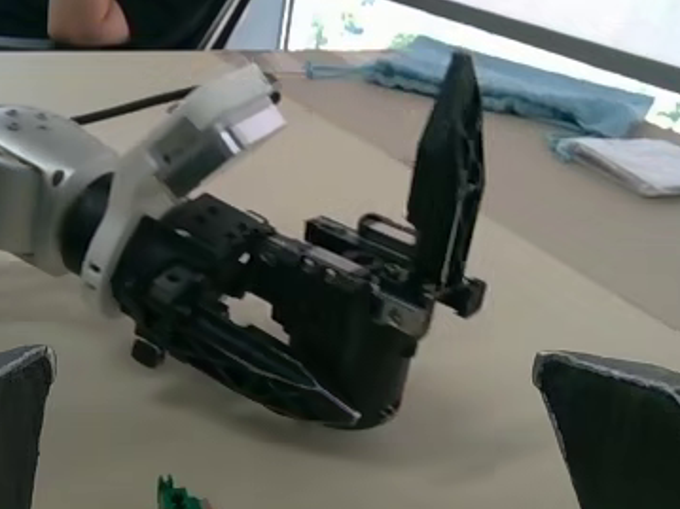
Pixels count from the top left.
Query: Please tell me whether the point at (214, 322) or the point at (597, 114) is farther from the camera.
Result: The point at (597, 114).
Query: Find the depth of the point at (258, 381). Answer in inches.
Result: ~10.6 in.
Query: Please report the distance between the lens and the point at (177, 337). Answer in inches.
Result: ~10.8 in.
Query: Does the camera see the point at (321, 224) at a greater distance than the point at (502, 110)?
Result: No.
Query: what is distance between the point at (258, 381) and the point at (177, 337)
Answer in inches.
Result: ~1.4 in.
